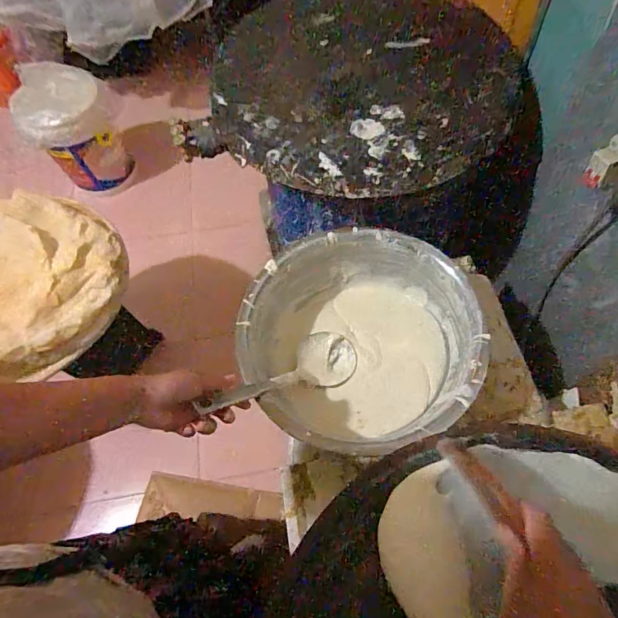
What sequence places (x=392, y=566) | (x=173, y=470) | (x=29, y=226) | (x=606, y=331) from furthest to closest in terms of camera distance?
(x=173, y=470), (x=29, y=226), (x=606, y=331), (x=392, y=566)

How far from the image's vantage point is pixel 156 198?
194.1cm

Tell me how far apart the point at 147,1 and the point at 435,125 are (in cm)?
145.4

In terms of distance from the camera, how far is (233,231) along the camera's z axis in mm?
1897

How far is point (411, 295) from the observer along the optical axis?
32.01 inches

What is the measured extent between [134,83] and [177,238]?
605 millimetres

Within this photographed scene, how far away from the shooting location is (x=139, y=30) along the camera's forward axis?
172.3 cm

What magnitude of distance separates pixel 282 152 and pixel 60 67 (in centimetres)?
133.9

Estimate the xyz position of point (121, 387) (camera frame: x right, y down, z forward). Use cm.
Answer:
(-21.7, 9.5, 50.0)

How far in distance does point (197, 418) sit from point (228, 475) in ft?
2.730

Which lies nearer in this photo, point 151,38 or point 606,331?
point 606,331

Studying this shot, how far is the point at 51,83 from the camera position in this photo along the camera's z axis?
168.0 cm

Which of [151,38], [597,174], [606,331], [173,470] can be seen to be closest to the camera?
[597,174]

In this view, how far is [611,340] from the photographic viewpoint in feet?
2.341

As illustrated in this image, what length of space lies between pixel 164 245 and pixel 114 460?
89.1cm

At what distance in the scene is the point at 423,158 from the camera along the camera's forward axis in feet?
2.456

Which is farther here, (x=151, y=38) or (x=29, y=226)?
(x=151, y=38)

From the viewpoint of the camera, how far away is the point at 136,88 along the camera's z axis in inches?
69.95

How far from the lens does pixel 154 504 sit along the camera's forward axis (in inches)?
48.05

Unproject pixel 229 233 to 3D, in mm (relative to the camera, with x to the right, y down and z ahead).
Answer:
(-337, -321, 1890)

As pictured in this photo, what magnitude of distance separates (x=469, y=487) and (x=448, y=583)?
0.308 feet

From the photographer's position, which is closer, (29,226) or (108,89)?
(29,226)

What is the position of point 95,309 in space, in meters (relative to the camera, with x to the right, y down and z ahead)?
(-0.489, 0.007, 1.014)
